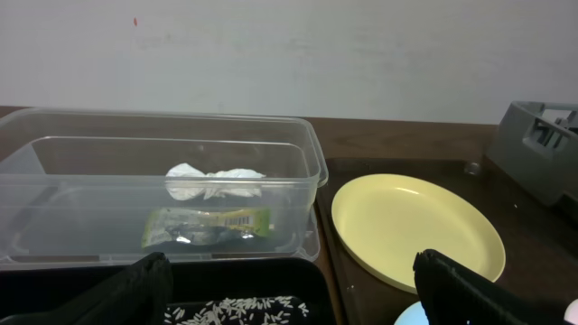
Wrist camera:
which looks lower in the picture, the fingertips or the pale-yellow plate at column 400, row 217 The fingertips.
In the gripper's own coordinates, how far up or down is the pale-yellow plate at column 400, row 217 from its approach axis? Down 0.146 m.
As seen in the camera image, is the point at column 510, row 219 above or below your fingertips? Above.
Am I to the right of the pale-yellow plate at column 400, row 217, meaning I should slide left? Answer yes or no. No.
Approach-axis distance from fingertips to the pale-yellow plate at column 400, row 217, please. Approx. 0.224 m.
